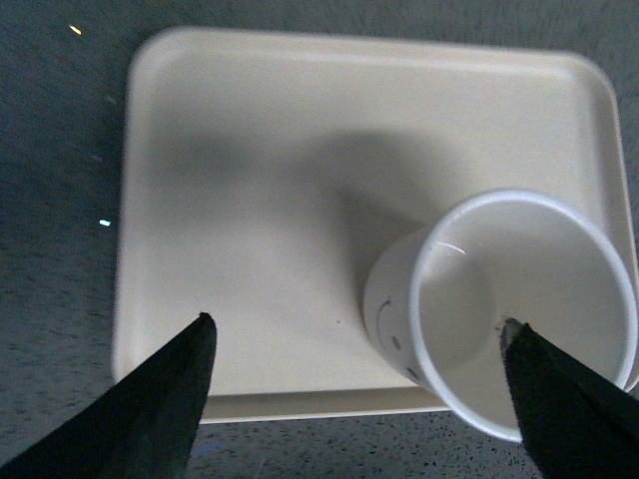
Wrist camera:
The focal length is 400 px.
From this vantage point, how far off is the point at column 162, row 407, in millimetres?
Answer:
73 millimetres.
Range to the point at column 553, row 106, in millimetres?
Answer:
258 millimetres.
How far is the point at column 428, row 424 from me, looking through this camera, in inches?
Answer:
8.6 inches.
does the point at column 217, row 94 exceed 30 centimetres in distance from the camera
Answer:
No.
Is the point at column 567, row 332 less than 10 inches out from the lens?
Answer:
Yes.
